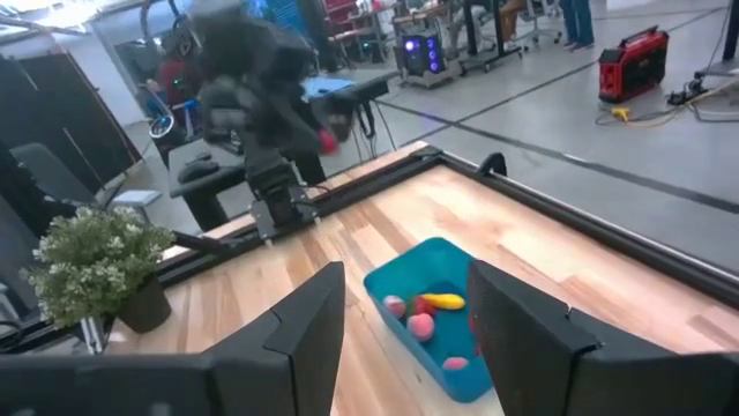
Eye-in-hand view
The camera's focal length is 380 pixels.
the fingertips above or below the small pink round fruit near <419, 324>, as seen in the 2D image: above
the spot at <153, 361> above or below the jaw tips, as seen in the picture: below
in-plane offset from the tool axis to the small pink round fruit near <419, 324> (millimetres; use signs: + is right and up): 47, -224
